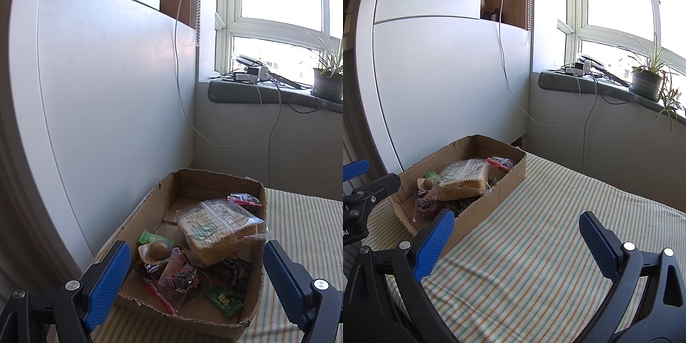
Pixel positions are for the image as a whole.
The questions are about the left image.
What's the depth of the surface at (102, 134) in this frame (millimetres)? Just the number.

297

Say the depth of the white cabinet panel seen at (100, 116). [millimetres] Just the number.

285

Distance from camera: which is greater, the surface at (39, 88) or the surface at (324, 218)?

surface at (324, 218)

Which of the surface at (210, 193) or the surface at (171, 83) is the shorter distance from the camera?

surface at (210, 193)

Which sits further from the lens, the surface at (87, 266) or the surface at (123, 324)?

surface at (87, 266)

